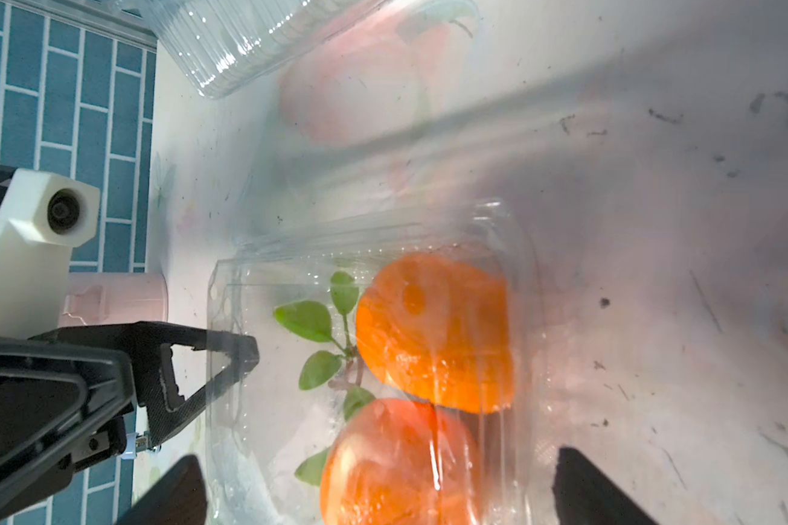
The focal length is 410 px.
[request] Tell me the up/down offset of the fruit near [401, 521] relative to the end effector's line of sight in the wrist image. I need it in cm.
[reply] 5.4 down
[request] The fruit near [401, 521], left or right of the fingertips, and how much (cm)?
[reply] 1.1 to the right
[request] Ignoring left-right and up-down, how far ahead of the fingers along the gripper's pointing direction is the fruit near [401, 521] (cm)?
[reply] 2.0
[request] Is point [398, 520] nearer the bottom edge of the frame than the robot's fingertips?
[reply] yes
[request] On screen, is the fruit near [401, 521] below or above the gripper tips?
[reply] below
